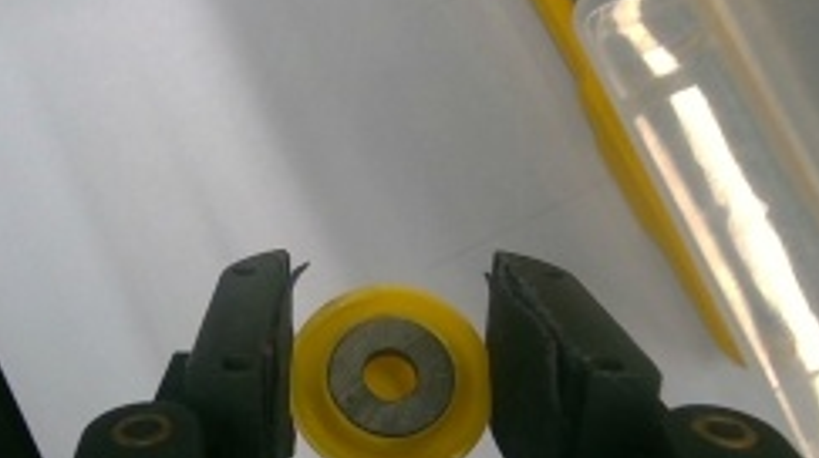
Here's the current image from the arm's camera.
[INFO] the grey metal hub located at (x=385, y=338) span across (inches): 0.6
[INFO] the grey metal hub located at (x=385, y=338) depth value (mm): 94
